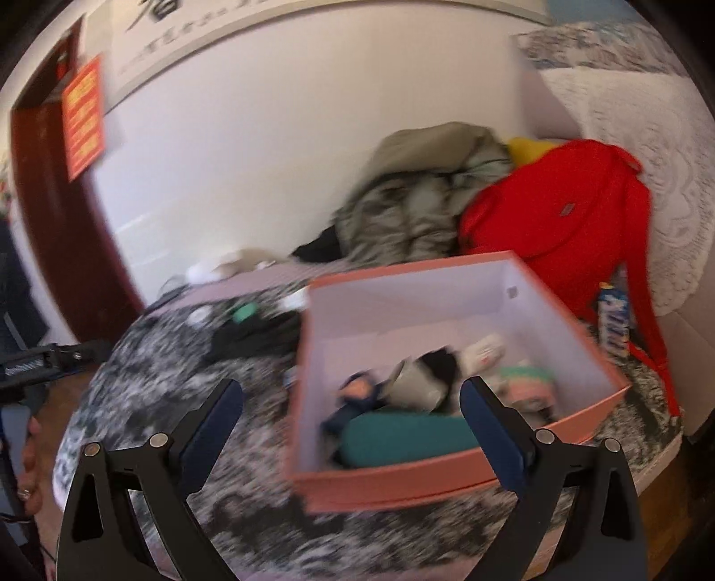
Question: From the camera, how far is the green-pink pouch at (527, 380)? Reply in plain English.
Answer: Close to 29.5 centimeters.

Question: From the camera, how far is the red backpack at (559, 210)? Reply in plain English.
Answer: Close to 40.0 centimeters.

Question: From the camera, how far is the teal case at (402, 436)? Reply in plain English.
Answer: Close to 24.9 centimeters.

Question: From the camera, how far is the pink box at (402, 481)? Reply in plain English.
Answer: Close to 18.8 centimeters.

